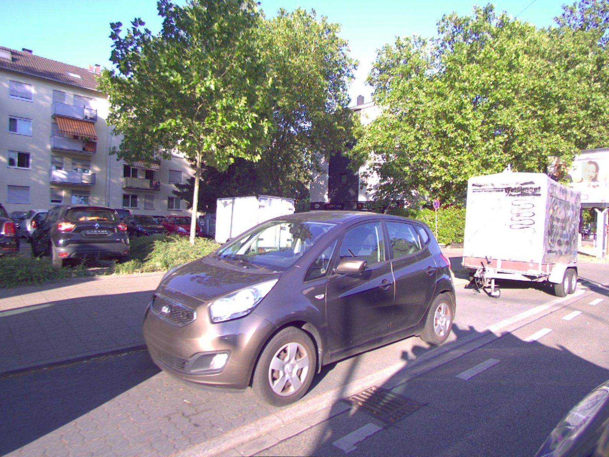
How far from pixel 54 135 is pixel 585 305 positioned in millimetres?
35986

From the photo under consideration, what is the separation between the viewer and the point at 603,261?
1742cm

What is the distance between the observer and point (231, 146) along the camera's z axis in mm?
9668

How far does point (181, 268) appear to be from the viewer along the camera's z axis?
380 centimetres

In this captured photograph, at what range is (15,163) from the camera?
33393 mm

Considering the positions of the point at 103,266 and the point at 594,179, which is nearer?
the point at 103,266

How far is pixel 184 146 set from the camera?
10.8 meters

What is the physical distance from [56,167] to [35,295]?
105 feet

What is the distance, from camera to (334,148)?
32.0m

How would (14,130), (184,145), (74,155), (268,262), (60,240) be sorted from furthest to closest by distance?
(74,155)
(14,130)
(184,145)
(60,240)
(268,262)

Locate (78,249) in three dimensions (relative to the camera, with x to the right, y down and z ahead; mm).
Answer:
(-5123, 460, 8244)

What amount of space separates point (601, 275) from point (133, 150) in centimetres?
2460

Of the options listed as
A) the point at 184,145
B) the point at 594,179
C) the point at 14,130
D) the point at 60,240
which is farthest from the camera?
the point at 14,130

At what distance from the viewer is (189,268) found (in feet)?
12.2

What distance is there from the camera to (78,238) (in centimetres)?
827

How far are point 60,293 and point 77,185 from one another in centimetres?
3194

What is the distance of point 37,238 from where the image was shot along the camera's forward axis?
9.85 m

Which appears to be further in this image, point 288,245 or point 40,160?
point 40,160

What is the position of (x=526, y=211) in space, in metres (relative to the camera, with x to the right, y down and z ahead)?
(4.70, -0.35, 8.39)

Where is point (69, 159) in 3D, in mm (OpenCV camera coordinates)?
(-21086, -5965, 32336)

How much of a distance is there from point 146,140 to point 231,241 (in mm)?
27842

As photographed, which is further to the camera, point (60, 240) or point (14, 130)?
point (14, 130)

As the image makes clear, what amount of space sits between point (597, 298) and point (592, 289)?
146cm
